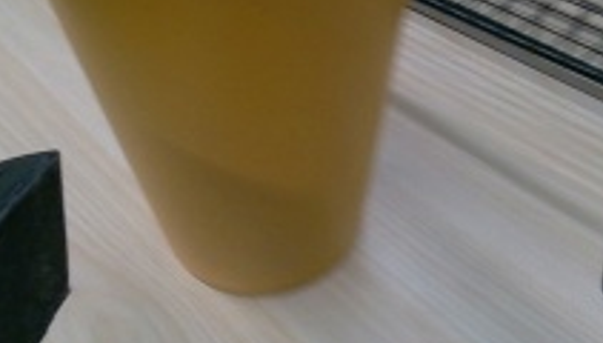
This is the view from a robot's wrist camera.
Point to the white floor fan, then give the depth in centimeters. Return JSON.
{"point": null, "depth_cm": null}
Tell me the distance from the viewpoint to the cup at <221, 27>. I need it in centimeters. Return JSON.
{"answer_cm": 9.5}
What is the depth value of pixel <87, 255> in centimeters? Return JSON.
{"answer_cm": 18.0}
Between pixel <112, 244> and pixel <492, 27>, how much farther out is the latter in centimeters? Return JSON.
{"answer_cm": 5.4}
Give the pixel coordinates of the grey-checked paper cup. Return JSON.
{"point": null}
